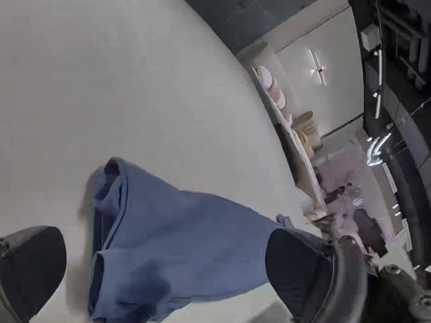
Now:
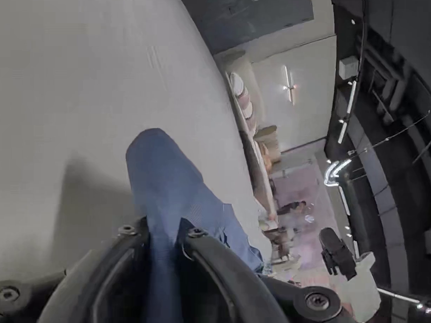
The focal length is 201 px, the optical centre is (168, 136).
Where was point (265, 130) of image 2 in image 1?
[301, 117]
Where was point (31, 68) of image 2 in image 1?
[69, 116]
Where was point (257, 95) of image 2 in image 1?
[287, 84]
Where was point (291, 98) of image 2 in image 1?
[322, 80]
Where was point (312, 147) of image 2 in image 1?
[352, 127]
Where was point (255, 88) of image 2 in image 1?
[284, 77]
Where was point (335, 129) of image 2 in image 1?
[370, 103]
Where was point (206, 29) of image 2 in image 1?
[223, 27]
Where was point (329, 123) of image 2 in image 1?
[364, 98]
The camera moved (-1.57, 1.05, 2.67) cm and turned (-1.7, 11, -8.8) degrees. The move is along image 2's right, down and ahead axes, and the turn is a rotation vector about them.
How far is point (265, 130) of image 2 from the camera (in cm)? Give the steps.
Same point in image 1: (301, 117)
Lens distortion: too large to triangulate
Depth: about 460.9 cm
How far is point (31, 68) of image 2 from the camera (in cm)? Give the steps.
Same point in image 1: (69, 116)
Lens distortion: too large to triangulate
Depth: about 11.2 cm
